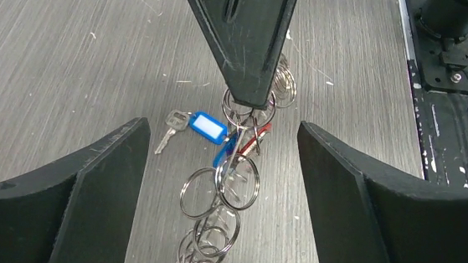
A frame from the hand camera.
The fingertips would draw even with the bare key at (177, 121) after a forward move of 11.8 cm.
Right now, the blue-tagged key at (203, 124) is 20.7 cm from the gripper tips.
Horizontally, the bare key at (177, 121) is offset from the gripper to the left.
